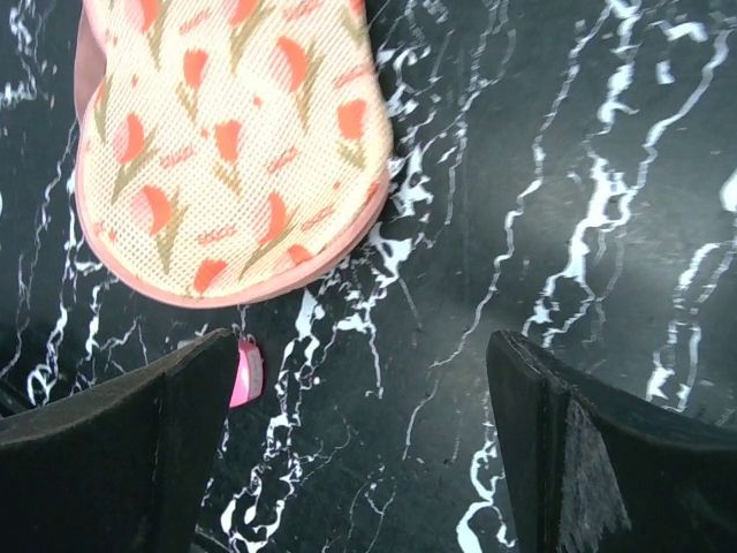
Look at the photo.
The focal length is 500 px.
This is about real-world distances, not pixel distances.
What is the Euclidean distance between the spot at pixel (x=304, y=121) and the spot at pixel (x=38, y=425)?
21.7 cm

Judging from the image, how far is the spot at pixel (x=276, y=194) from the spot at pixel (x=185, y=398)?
18.1 cm

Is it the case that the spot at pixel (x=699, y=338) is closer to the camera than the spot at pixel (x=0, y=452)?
no

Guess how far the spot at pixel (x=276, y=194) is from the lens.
27.5 cm

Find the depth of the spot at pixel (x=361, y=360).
30.3 cm

